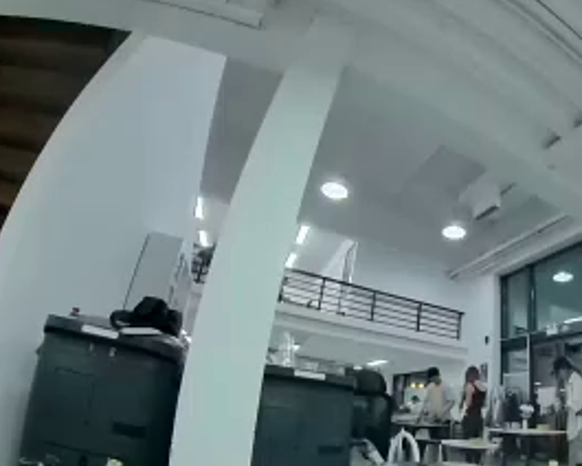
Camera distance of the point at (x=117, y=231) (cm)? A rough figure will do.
That's 209 cm.

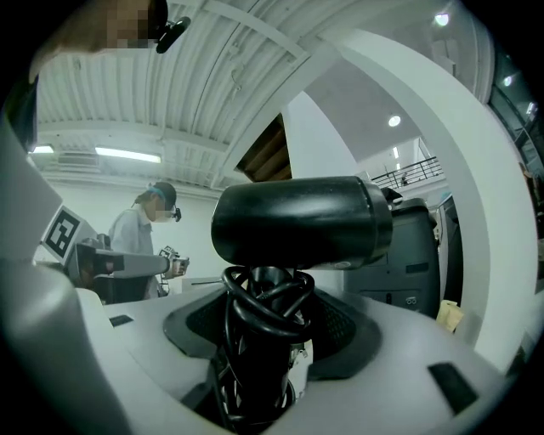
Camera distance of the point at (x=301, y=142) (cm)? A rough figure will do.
That's 105 cm.

